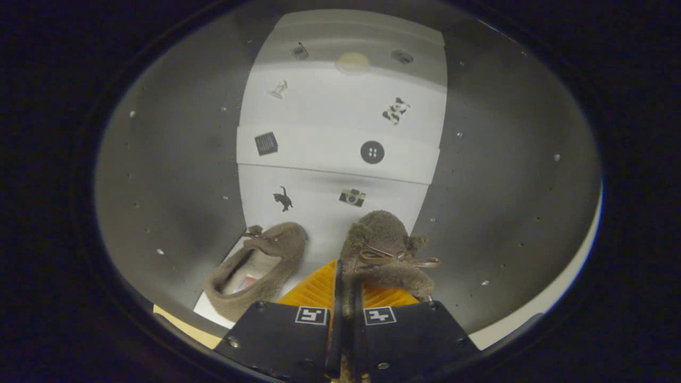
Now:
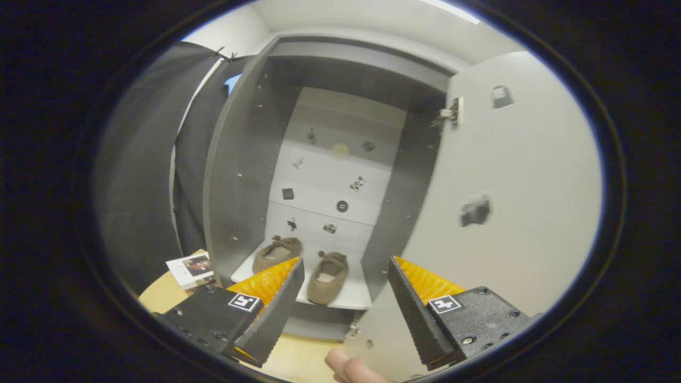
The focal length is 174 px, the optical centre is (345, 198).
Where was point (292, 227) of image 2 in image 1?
[285, 205]
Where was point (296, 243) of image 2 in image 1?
[294, 234]
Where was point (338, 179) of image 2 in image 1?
[357, 106]
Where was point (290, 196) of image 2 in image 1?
[271, 146]
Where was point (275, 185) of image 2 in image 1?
[243, 134]
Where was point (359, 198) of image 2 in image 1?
[402, 135]
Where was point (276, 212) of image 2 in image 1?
[252, 181]
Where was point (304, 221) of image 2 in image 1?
[302, 189]
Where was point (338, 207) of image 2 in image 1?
[364, 155]
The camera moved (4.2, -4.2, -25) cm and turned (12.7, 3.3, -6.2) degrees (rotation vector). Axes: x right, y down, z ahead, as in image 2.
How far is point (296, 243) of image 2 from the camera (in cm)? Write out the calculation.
Same point in image 1: (294, 234)
Lens distortion: too large to triangulate
Depth ≈ 47.4 cm
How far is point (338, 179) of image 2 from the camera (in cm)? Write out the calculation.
Same point in image 1: (357, 106)
Lens distortion: too large to triangulate
Depth ≈ 51.2 cm
